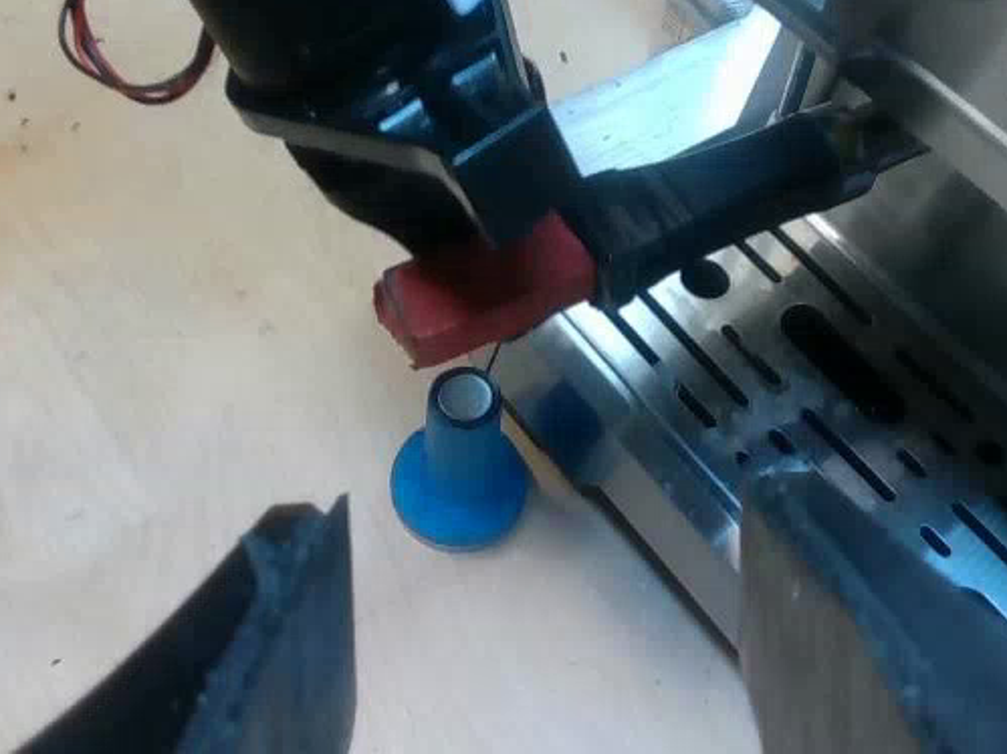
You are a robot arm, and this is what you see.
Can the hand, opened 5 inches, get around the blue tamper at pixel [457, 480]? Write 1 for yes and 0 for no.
1
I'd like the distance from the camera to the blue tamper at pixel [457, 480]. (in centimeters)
43.2 centimeters
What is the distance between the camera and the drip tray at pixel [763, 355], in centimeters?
44.3 centimeters
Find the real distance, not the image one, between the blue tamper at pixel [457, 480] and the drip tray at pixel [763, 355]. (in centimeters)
11.9 centimeters
